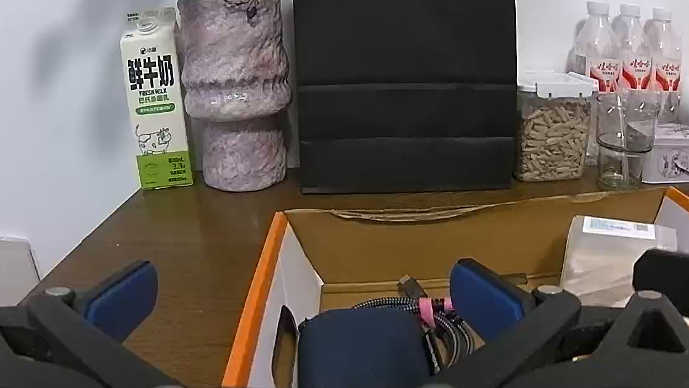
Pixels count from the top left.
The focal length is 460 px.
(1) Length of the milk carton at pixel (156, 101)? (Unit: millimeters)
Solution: 234 mm
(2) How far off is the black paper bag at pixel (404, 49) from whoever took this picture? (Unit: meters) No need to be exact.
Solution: 0.50 m
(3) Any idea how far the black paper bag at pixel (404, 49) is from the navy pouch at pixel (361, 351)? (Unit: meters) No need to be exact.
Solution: 0.36 m
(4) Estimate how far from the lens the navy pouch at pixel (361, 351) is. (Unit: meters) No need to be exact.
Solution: 0.22 m
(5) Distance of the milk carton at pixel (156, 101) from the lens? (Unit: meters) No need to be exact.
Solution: 0.57 m
